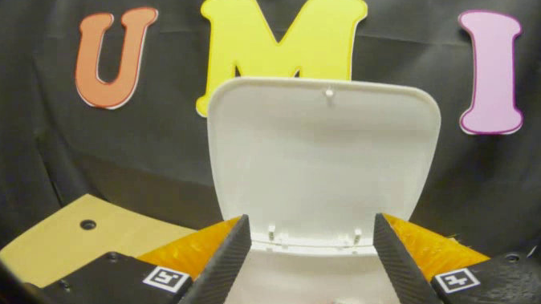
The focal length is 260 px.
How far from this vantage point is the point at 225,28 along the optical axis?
0.474 meters

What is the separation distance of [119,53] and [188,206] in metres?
0.484

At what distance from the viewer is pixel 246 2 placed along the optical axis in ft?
1.461

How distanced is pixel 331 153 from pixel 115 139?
0.640 metres

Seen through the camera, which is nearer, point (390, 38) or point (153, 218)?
point (390, 38)

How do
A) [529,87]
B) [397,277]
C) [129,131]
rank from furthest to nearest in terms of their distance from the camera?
1. [129,131]
2. [529,87]
3. [397,277]

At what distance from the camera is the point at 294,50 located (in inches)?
18.08

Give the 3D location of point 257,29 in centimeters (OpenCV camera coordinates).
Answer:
(-3.5, -27.6, 46.1)

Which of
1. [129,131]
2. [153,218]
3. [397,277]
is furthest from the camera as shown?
[153,218]

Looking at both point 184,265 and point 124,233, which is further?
point 124,233

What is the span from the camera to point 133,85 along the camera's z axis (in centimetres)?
56.4

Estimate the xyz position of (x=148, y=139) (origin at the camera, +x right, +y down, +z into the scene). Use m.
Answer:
(-0.312, -0.023, 0.597)

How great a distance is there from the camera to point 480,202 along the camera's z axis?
18.76 inches

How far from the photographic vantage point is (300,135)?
0.201 m

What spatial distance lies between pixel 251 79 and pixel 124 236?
0.675m

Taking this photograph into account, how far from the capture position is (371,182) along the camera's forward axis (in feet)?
0.699

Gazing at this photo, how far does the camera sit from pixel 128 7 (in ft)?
1.658

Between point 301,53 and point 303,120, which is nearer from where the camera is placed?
point 303,120

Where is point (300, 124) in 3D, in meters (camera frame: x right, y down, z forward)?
(0.023, -0.024, 0.196)

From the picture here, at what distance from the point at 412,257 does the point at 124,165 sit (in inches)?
28.49

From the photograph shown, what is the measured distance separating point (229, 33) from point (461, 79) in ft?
1.618

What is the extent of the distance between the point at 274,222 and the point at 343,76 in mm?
347

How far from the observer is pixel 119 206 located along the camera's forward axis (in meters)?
0.728
